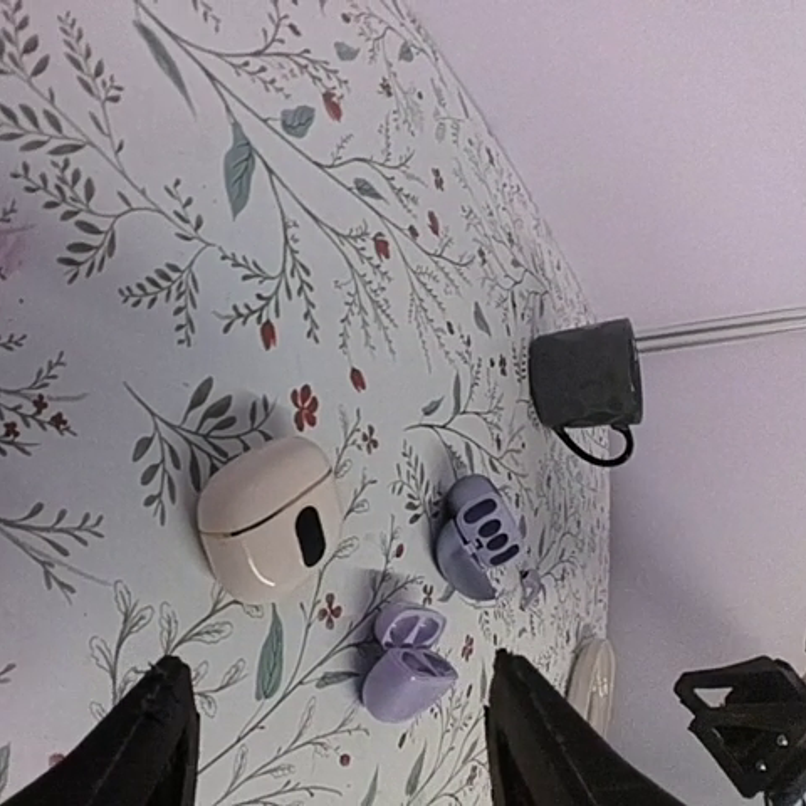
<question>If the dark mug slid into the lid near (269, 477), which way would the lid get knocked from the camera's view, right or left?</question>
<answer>left</answer>
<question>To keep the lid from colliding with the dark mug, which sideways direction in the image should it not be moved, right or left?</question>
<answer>right</answer>
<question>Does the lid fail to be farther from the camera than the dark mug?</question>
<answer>yes</answer>
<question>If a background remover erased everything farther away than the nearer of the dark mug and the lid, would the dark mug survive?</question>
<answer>no</answer>
